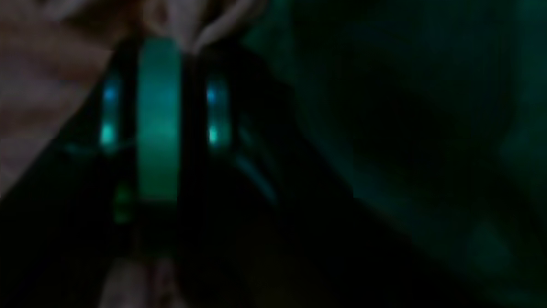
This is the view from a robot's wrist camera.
The range from the camera to the spot at (437, 211) is 0.12 metres.
The picture puts the spot at (93, 2) at a depth of 0.10 metres.
Relative to the camera, the spot at (514, 288) sits at a depth of 0.13 metres.
